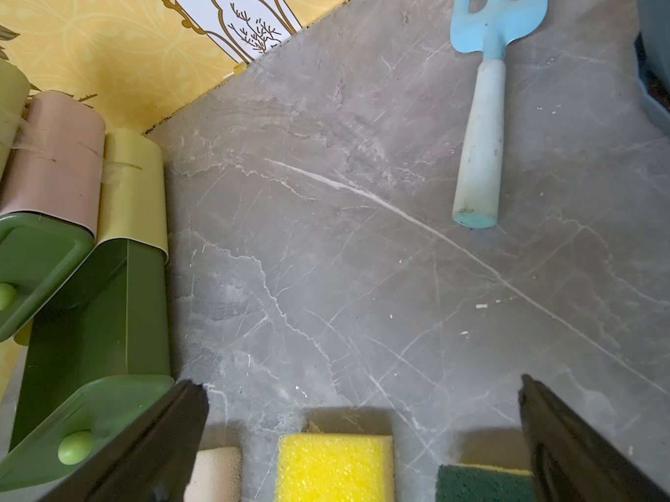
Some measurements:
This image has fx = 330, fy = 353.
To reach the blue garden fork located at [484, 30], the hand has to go right.
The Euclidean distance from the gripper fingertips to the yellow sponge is 12.5 cm.
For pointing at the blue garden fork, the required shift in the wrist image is up.
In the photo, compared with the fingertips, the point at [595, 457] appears lower.
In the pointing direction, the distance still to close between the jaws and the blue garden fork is 19.6 cm.
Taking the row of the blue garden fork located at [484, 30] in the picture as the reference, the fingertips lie below it.
